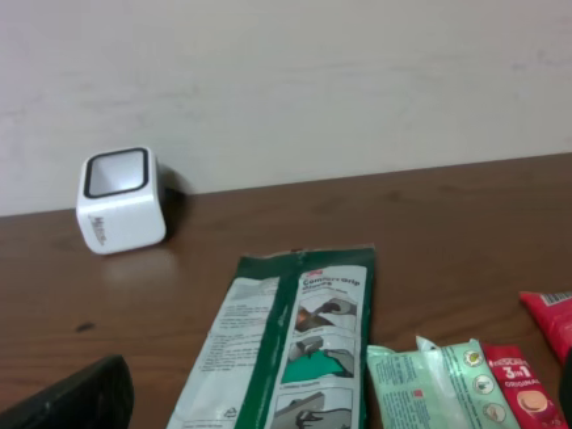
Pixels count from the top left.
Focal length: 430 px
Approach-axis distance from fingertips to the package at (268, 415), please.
~0.123 m
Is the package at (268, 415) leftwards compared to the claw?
yes
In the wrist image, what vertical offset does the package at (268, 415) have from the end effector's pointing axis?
down: 0.142 m
